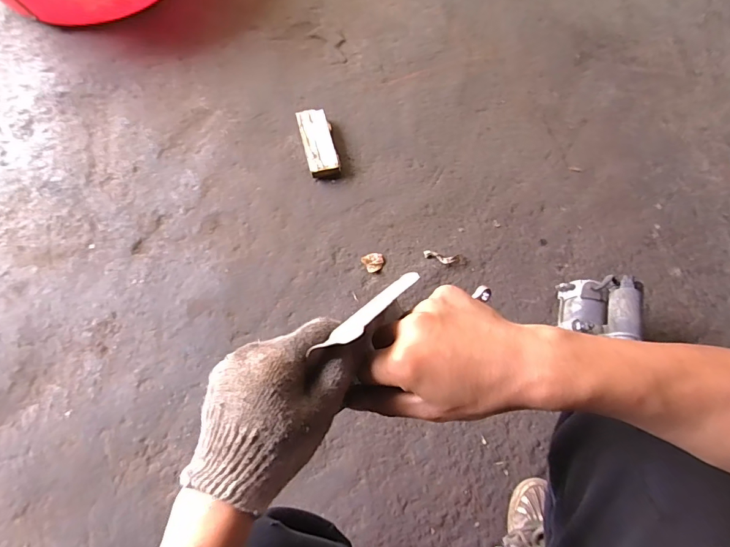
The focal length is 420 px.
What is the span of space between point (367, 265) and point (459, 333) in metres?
0.547

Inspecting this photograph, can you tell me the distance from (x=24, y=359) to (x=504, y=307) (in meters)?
0.847

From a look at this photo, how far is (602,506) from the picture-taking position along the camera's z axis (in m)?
0.318

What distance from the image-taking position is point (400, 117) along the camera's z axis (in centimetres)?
90.8

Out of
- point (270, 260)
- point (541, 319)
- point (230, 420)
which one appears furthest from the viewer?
point (270, 260)

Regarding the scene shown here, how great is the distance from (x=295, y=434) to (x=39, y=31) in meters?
1.261

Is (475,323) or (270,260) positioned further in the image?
(270,260)

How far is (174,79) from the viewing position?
3.244ft

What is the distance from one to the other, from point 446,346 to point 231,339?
0.600 m

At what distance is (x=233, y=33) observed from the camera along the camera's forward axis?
1025mm

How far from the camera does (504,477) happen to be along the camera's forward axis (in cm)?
66.3

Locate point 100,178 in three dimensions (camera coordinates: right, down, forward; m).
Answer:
(-0.527, -0.192, 0.906)

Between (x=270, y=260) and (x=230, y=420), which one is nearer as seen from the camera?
(x=230, y=420)

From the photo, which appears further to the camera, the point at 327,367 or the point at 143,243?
the point at 143,243

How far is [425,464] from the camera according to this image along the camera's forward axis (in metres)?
0.682

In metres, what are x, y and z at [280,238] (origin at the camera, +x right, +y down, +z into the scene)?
(-0.159, -0.067, 0.834)

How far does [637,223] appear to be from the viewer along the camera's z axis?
0.789 meters

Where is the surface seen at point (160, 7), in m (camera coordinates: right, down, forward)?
(-0.487, -0.645, 1.071)

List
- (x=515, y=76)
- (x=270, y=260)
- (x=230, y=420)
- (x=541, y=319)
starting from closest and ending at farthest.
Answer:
(x=230, y=420)
(x=541, y=319)
(x=270, y=260)
(x=515, y=76)

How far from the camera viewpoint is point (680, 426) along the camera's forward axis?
0.248 m

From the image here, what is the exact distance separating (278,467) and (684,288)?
826 millimetres

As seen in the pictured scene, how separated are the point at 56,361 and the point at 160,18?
81.2 centimetres

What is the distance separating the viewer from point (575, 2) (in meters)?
0.977
